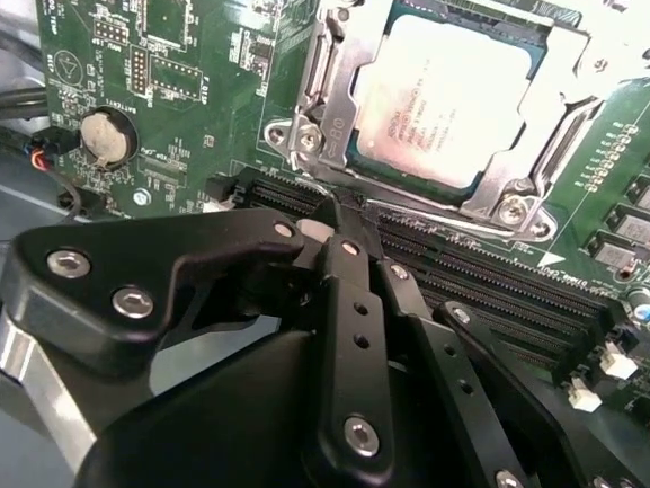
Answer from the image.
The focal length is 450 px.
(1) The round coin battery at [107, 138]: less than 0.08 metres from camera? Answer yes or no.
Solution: no
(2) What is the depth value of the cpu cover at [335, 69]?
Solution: The depth is 0.133 metres.
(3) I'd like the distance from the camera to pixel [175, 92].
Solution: Close to 0.157 metres.
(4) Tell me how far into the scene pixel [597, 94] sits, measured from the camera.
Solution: Pixel [597, 94] sits about 0.120 metres away.
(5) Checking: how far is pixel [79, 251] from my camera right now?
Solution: About 0.073 metres.
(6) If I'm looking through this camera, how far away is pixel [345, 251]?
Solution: Somewhere near 0.116 metres.
